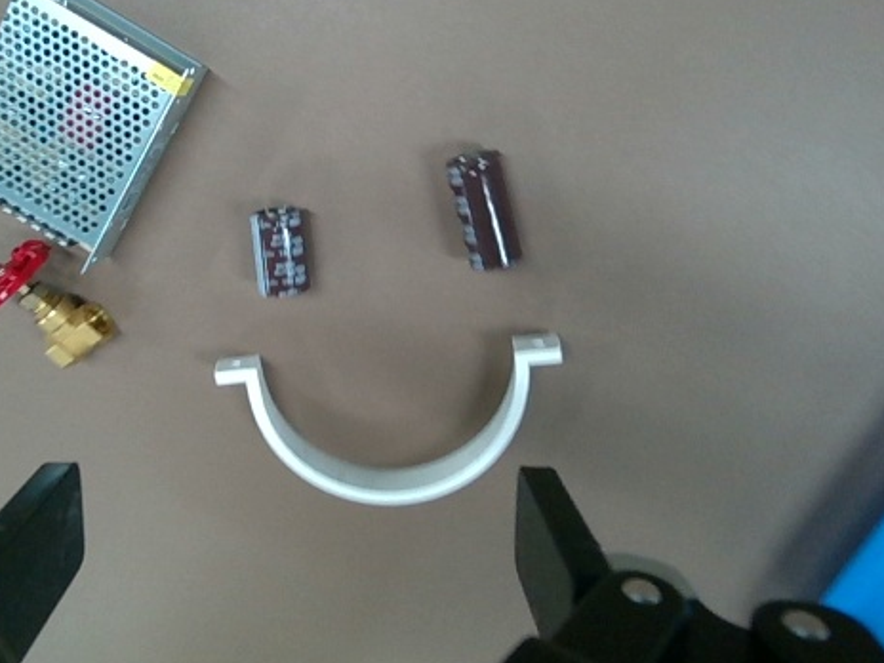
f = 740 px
### Where do I need to move, side to side and up and down, to be pointing at the red handle? Answer in a sentence.
In the wrist camera view, aligning the jaws with the red handle takes a move of 7.1 in to the left and 0.4 in up.

### How far in front of the tool tip does the red handle sit along the gripper's pointing direction, ignoring sideways offset? Answer in a sentence.
Looking down the gripper's axis, the fingertips are behind the red handle by 9.9 in.

